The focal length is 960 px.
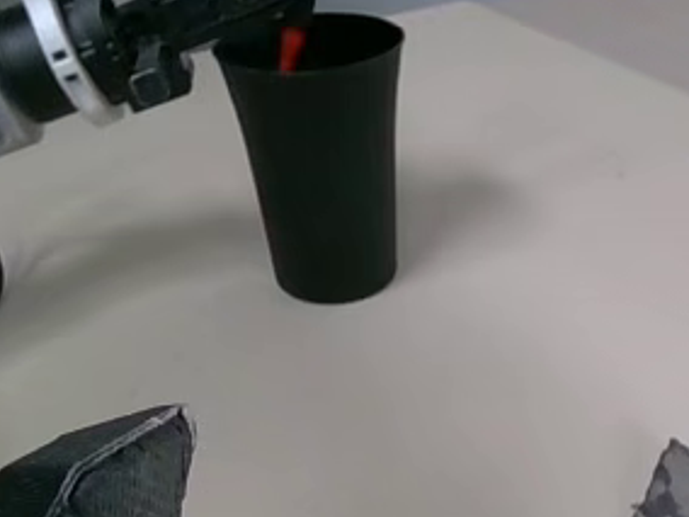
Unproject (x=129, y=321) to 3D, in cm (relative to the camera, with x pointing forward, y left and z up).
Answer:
(45.6, 9.9, -3.0)

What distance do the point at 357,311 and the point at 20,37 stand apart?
0.589 ft

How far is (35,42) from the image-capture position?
400 mm

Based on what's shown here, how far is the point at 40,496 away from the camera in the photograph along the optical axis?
73mm

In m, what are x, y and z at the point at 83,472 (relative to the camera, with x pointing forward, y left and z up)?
(0.076, 0.020, -0.017)

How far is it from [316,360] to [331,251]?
5.3cm

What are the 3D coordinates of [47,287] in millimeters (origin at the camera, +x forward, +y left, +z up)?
(489, 146, -16)

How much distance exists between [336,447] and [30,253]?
0.23 metres

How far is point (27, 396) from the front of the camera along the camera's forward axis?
1.353 feet

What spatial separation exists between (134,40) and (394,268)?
0.16 m

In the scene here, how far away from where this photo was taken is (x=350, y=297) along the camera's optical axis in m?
0.45

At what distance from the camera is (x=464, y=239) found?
0.50 meters

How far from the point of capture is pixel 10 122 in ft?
1.36

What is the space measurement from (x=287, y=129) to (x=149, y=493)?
1.062ft

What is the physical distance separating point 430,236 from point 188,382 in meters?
0.16

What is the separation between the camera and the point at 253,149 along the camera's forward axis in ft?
1.39

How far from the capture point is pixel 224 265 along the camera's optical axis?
496mm

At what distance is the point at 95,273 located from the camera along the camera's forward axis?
49.7 cm
